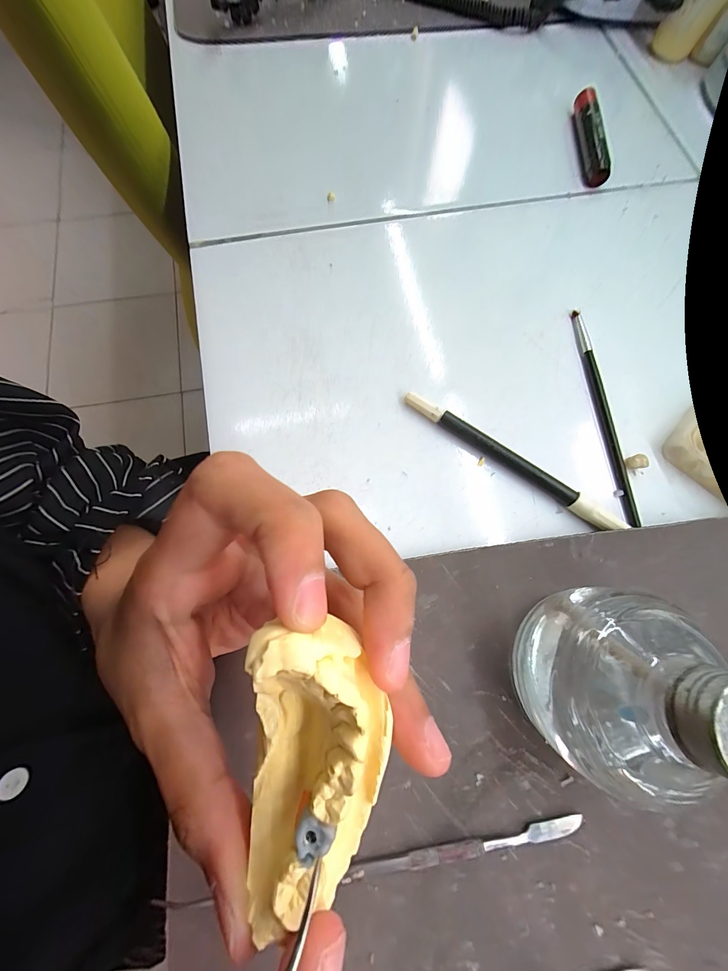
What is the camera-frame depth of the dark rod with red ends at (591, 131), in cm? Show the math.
Edge pixels: (582, 90), (599, 187)
Physical size across the line of sight: about 7.6 cm
Size in the image = sqrt((599 - 582)^2 + (187 - 90)^2) = 98 px
Focal length: about 340 px
Depth = focal length * physical size / size in the image = 340 * 7.6 / 98 = 26.4 cm
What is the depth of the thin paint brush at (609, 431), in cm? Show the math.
Edge pixels: (575, 309), (634, 527)
Physical size across the line of sight: about 13.6 cm
Size in the image = sqrt((634 - 575)^2 + (527 - 309)^2) = 226 px
Depth = focal length * physical size / size in the image = 340 * 13.6 / 226 = 20.5 cm
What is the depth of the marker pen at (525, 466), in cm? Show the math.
Edge pixels: (407, 394), (618, 530)
Physical size across the line of sight: about 14.1 cm
Size in the image = sqrt((618 - 407)^2 + (530 - 394)^2) = 251 px
Depth = focal length * physical size / size in the image = 340 * 14.1 / 251 = 19.1 cm
